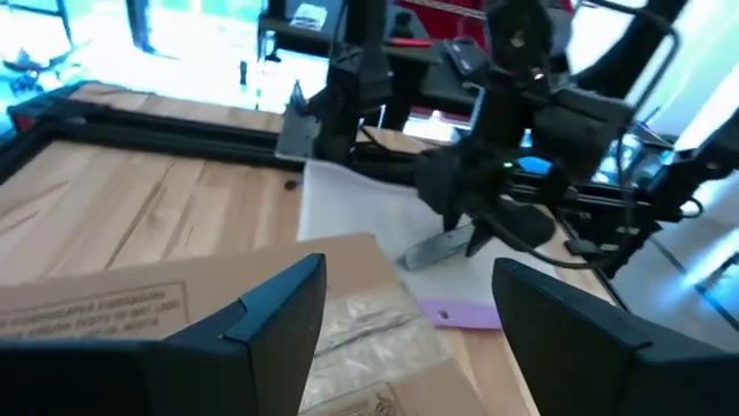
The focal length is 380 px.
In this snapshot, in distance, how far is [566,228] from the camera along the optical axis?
1.914 feet

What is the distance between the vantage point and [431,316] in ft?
1.285

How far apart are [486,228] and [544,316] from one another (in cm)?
35.2

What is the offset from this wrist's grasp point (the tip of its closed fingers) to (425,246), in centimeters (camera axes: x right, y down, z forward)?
(5.5, 2.4, 35.0)

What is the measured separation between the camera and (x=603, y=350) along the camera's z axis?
0.061m

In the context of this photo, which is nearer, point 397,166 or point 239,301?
point 239,301

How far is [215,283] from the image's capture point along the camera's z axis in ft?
0.713

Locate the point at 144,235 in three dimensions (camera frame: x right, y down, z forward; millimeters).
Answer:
(-243, 25, 396)

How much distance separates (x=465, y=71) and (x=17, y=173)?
0.946 metres

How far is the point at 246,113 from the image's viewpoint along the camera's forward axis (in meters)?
0.624

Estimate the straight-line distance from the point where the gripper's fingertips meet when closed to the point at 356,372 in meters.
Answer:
0.109

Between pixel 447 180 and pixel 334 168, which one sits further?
pixel 334 168

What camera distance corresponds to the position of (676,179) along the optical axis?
62.3 centimetres

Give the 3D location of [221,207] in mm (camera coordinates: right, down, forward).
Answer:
(-184, -5, 452)

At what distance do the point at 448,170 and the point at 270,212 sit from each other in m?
0.221

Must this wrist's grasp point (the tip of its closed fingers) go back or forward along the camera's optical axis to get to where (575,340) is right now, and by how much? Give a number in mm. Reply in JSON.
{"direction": "back", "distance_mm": 42}

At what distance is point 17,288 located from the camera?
0.190 metres

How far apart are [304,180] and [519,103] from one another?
0.287 m

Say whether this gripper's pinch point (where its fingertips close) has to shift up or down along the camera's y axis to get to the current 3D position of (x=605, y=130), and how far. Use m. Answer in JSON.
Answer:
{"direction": "up", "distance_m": 0.090}

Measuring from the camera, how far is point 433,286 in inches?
16.73

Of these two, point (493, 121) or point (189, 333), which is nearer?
point (189, 333)

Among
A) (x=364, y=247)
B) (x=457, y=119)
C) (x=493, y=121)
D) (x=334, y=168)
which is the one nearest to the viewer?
(x=364, y=247)

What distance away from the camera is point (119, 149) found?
498 millimetres

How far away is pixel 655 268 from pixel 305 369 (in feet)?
8.315

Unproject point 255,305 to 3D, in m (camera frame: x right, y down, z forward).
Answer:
(-0.023, 0.018, 0.072)

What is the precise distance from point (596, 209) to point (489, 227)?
333 millimetres

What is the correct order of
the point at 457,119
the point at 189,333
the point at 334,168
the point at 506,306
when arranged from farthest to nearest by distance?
the point at 457,119 > the point at 334,168 > the point at 506,306 > the point at 189,333
